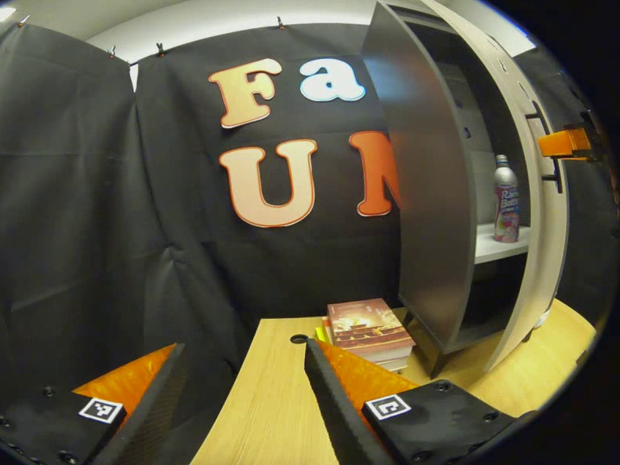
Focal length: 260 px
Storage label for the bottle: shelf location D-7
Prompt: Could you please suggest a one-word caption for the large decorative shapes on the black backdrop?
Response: Letters

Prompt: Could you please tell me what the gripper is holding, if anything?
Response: Nothing

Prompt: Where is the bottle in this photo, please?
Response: The bottle is on a white shelf inside the open cabinet.

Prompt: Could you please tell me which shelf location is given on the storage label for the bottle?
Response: The shelf location given is D-7.

Prompt: Estimate how far from the lens the spot at x=262, y=255 is.
Response: It's about 886 mm away.

Prompt: How far does the camera sit from the grey cabinet at x=433, y=206?
Response: Maybe 497 mm.

